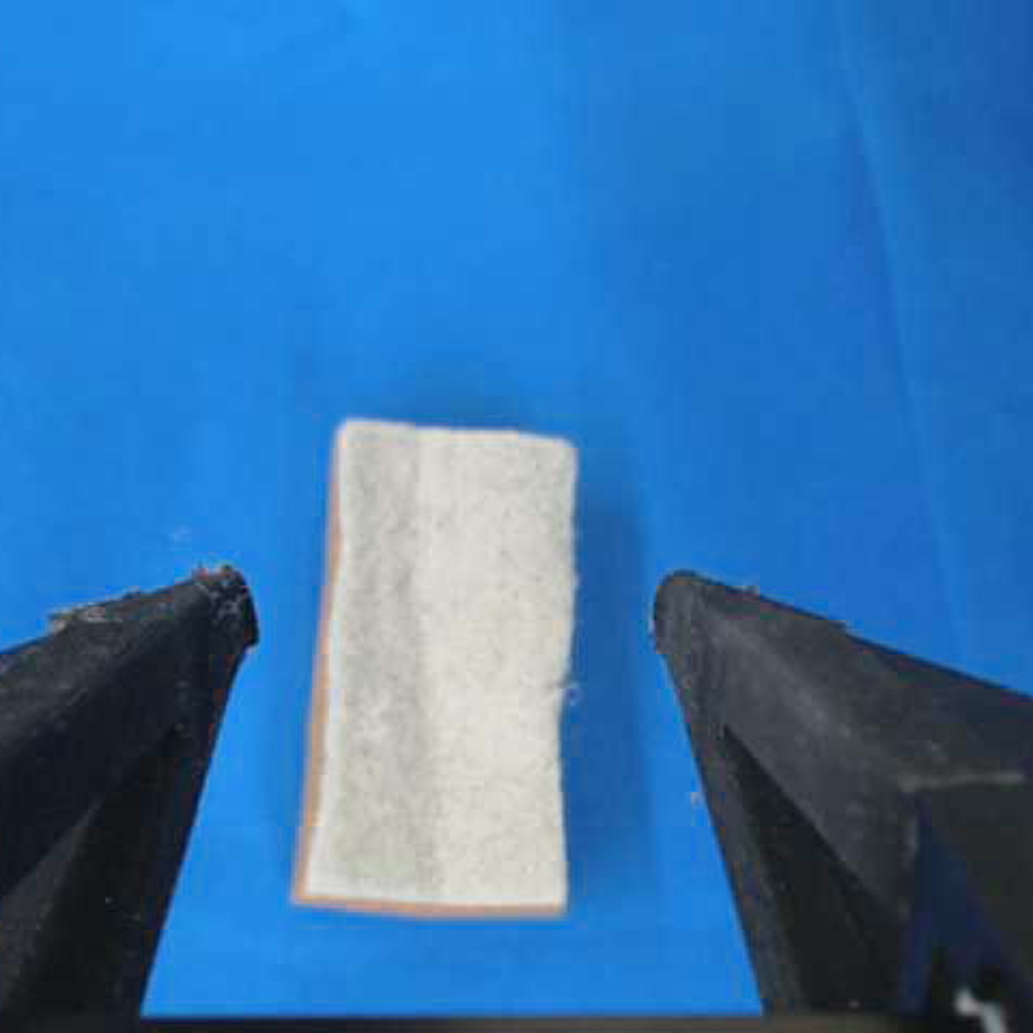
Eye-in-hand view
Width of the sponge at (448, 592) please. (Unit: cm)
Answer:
5.5 centimeters
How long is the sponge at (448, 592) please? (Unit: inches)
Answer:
4.3 inches
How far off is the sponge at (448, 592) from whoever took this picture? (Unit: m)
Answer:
0.316 meters
